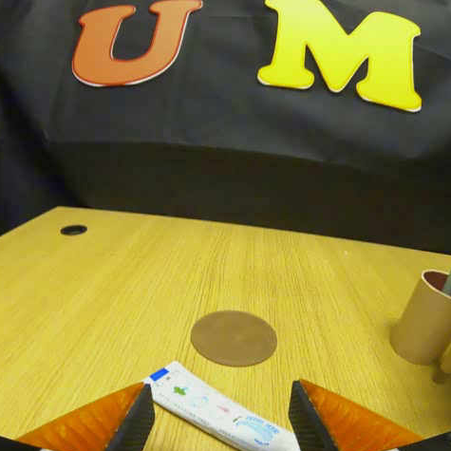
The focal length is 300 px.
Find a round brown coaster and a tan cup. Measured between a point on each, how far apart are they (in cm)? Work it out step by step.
Round brown coaster: at (234, 337), depth: about 31.2 cm
Tan cup: at (433, 329), depth: about 25.8 cm
Offset across the image: about 20.6 cm
Depth offset = 31.2 - 25.8 = 5.4 cm
Distance = sqrt(offset across the image^2 + depth offset^2) = sqrt(20.6^2 + 5.4^2) = 21.3 cm
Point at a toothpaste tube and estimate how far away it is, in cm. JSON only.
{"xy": [225, 415], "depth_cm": 20.9}
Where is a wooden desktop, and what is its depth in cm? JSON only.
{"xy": [5, 343], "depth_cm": 25.2}
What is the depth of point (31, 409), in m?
0.190
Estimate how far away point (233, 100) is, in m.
0.519
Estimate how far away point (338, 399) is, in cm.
12.0
